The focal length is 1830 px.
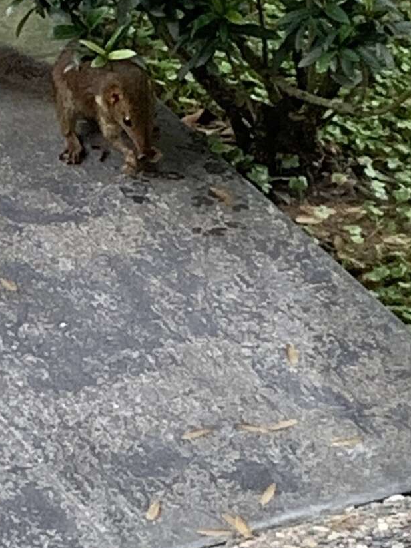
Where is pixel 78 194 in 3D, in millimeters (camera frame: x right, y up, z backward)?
(-313, 198, -4520)

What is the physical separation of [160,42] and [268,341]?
158 centimetres

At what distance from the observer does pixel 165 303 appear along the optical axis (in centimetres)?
416

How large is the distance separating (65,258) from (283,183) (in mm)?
744

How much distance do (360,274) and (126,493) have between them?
111cm

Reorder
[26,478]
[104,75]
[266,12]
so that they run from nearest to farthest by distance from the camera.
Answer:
[26,478], [104,75], [266,12]

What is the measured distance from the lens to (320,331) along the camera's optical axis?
4.12 m

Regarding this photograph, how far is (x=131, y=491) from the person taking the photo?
3624 mm

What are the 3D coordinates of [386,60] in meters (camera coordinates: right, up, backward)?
(0.42, 0.50, -4.28)

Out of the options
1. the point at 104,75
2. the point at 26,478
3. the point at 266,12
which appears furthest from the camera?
the point at 266,12

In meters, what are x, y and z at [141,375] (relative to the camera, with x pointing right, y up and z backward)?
(-0.14, -0.22, -3.93)

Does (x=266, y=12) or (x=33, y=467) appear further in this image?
(x=266, y=12)

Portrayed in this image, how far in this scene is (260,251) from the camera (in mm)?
4368

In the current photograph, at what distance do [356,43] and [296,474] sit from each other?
1.12m

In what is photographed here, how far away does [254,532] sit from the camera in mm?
3547

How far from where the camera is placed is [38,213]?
4.43 metres

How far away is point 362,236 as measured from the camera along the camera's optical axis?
4.63m

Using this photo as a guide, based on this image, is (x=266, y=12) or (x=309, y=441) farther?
(x=266, y=12)

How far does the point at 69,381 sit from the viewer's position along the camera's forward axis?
390cm

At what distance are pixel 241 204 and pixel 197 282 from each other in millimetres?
377

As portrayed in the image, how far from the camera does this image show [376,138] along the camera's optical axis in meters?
5.03

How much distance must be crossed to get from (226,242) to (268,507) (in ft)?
3.12

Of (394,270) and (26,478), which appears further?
(394,270)
